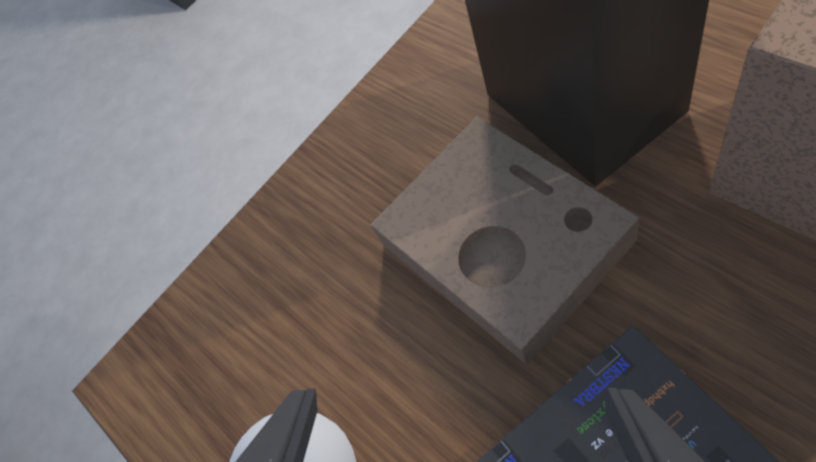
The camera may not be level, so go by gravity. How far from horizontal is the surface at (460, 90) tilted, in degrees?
about 0°

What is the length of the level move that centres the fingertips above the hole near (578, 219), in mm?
about 121 mm

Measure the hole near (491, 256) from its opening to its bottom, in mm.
about 9 mm

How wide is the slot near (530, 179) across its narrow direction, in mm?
about 6 mm

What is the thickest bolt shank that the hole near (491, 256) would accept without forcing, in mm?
about 33 mm

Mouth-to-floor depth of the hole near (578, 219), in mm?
about 12 mm

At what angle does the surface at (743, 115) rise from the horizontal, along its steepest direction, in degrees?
about 90°

